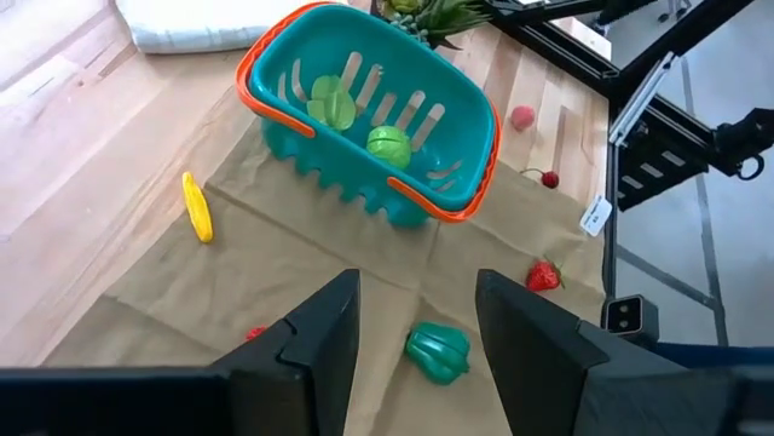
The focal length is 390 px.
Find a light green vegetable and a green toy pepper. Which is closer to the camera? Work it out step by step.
Light green vegetable: pixel (388, 145), depth ≈ 40.2 cm
Green toy pepper: pixel (437, 343), depth ≈ 34.0 cm
Depths: 34.0 < 40.2
Closer to the camera: green toy pepper
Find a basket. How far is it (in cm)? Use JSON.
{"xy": [413, 92], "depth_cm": 42.8}
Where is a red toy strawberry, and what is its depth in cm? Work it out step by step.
Position in the image: (544, 276)
Endpoints: (526, 278), (559, 272)
Size in the image = √((559 − 526)² + (278 − 272)²) = 34 px
True size ≈ 3.7 cm
Depth = focal length × true size / size in the image = 390 × 3.7 / 34 = 42.4 cm
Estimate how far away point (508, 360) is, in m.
0.085
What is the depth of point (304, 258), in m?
0.357
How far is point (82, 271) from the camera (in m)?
0.288
